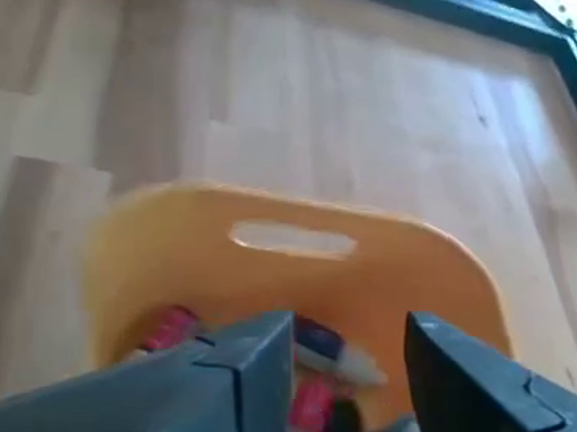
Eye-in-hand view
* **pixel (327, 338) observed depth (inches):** 9
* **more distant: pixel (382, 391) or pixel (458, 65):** pixel (458, 65)
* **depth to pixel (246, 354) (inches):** 3
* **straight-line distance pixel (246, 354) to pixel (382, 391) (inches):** 6
